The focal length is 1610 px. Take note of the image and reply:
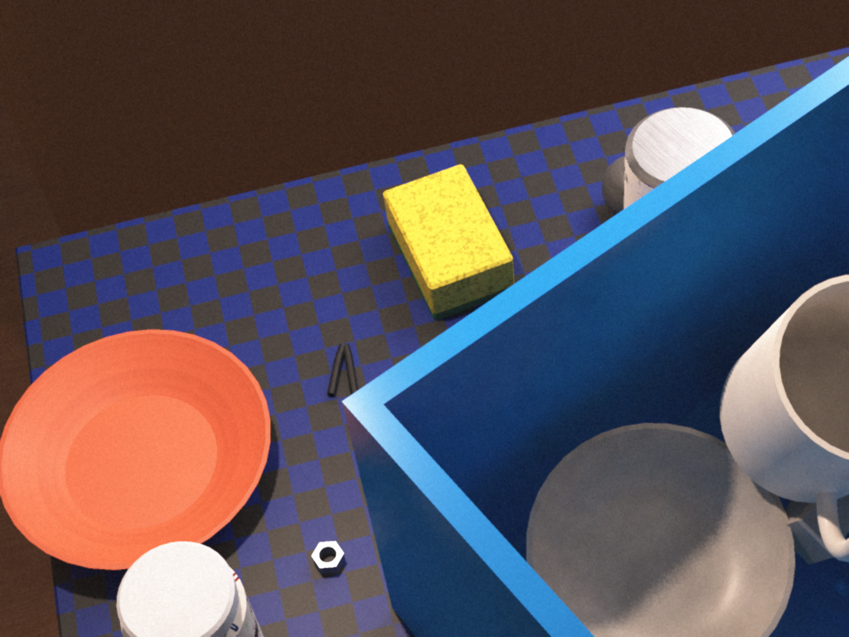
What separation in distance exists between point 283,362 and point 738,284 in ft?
0.967

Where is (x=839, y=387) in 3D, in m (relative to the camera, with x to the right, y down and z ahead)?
(0.213, 0.036, 0.827)

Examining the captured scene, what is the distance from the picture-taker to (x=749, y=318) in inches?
36.51

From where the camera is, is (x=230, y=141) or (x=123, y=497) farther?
(x=230, y=141)

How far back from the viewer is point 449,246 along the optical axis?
100.9 cm

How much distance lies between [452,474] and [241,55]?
563mm

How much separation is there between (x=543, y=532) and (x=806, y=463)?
14.5cm

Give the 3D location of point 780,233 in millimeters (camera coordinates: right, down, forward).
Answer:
(195, -46, 879)

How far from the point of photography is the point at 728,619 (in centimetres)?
81.6

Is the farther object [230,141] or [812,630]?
[230,141]

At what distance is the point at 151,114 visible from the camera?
1304 mm

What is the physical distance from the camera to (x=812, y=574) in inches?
35.30

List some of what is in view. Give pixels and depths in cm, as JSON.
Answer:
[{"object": "nut", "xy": [325, 550], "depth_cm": 93.0}, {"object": "bowl", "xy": [662, 537], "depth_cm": 83.9}]

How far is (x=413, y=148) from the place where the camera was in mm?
1411

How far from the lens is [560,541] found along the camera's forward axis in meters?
0.831

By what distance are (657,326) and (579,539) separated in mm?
121

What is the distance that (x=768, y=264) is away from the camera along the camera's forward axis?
896 millimetres

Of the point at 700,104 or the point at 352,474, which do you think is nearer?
the point at 352,474
